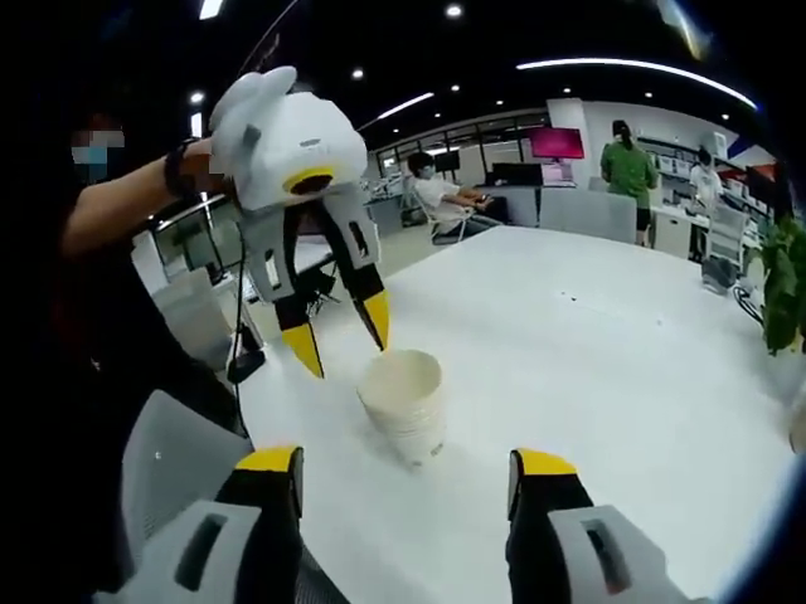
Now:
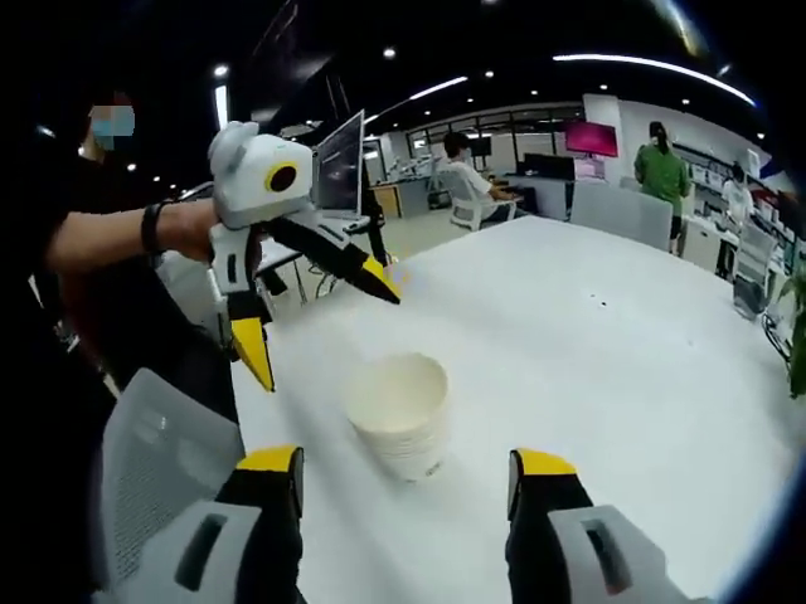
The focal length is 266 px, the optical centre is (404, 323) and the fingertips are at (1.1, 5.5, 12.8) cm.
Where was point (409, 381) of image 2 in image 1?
[410, 372]
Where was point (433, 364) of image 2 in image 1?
[430, 358]
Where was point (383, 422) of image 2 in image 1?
[390, 403]
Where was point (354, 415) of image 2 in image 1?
[366, 397]
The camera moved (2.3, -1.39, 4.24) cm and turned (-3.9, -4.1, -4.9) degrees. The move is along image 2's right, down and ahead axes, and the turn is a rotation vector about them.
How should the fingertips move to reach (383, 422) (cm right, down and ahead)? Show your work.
In image 1: (390, 403)
Lens distortion: small
Without the rotation = (390, 403) rotated by (3.9, 4.1, 4.9) degrees = (403, 383)
Parallax in y = 383 - 422 = -39 px
Pixels from centre = 383 - 323 = 60 px
Depth = (focal length * move down - pixels from centre * move ahead) / parallax = (266 * (-1.39) - 60 * 4.24) / (-39) = (-369.74 - 254.4) / (-39) = -624.14 / (-39) = 16.0 cm
Right of the camera: about -1.3 cm
Down from the camera: about 6.3 cm
Offset = (right, down, depth) - fingertips = (-1.3, 6.3, 16.0) - (1.1, 5.5, 12.8) = (-2.4, 0.8, 3.2) cm
If I closed now, would that point be between the fingertips? no
